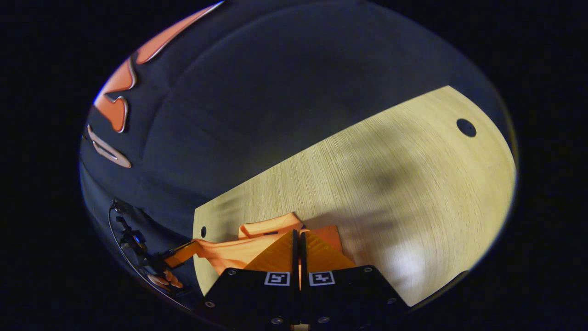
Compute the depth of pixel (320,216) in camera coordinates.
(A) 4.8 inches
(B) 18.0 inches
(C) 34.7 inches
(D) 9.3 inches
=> D
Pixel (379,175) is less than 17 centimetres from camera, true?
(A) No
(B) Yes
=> A
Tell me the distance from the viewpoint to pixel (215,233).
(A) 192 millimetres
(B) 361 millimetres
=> B
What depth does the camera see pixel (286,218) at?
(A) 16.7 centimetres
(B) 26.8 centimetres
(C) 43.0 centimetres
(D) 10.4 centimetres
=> B
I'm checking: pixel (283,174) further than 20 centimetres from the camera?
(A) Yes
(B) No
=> A
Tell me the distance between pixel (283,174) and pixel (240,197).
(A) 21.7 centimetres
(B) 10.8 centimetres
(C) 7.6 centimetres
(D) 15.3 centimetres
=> D
